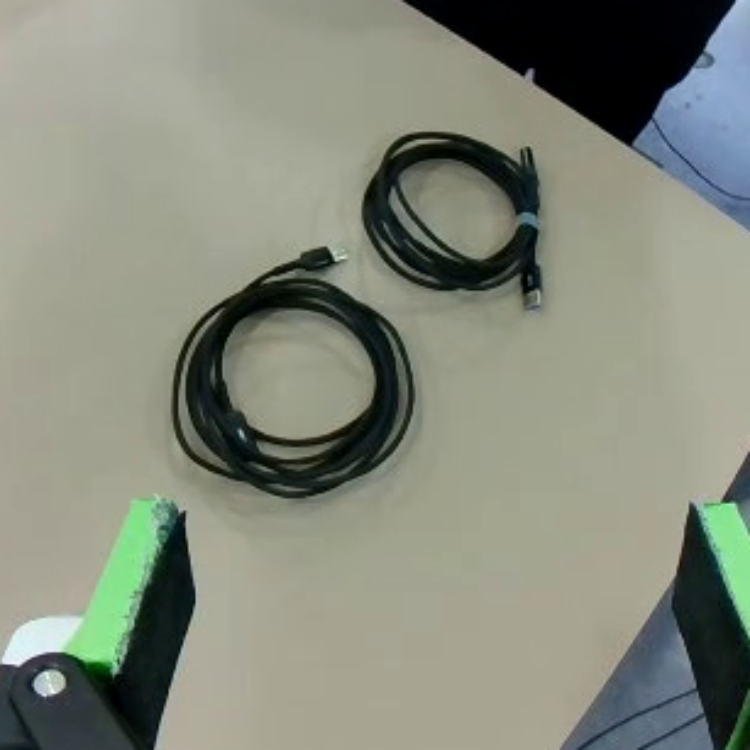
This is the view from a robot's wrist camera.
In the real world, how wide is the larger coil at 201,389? Edge to edge, the larger coil at 201,389 spans 157mm.
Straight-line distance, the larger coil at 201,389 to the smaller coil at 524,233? Going straight from the larger coil at 201,389 to the smaller coil at 524,233 covers 254mm.
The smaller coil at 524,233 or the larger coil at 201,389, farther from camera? Of the smaller coil at 524,233 and the larger coil at 201,389, the more remote from the camera is the smaller coil.
